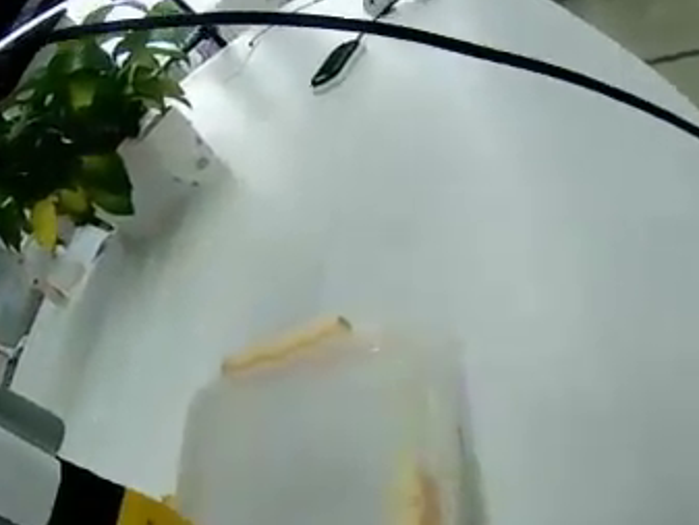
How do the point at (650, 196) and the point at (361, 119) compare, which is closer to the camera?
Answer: point at (650, 196)
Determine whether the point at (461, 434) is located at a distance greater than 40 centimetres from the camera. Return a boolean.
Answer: False
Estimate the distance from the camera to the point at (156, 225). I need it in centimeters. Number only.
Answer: 59.8
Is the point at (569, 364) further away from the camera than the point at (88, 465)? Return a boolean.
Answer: False
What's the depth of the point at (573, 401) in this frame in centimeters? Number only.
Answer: 16.6
